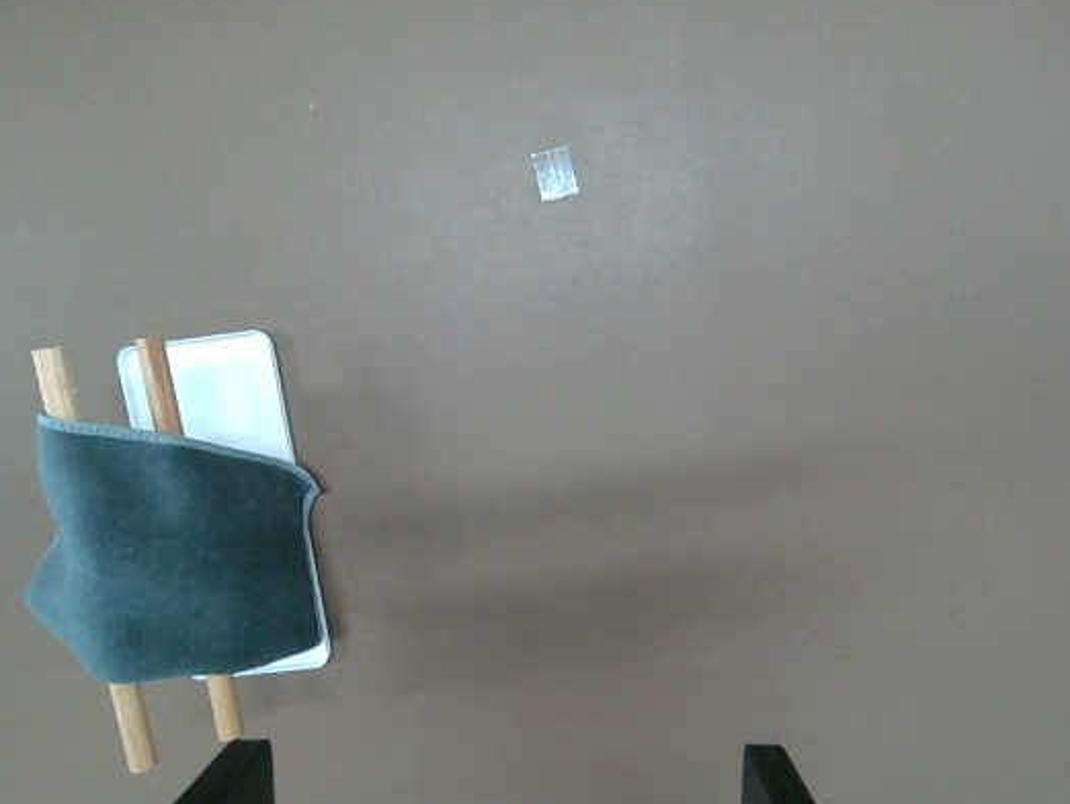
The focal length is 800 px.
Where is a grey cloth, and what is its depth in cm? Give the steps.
Position in the image: (175, 573)
Edges: (49, 547), (311, 566)
Span in the image = sqrt((311 - 49)**2 + (566 - 547)**2) = 263 px
Physical span ~ 15.6 cm
Distance from the camera = focal length * physical span / span in the image = 800 * 15.6 / 263 = 47.5 cm
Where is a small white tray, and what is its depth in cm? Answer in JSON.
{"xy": [224, 376], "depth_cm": 53.2}
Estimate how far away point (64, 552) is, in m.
0.429
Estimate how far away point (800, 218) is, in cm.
51.0
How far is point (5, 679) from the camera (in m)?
0.583
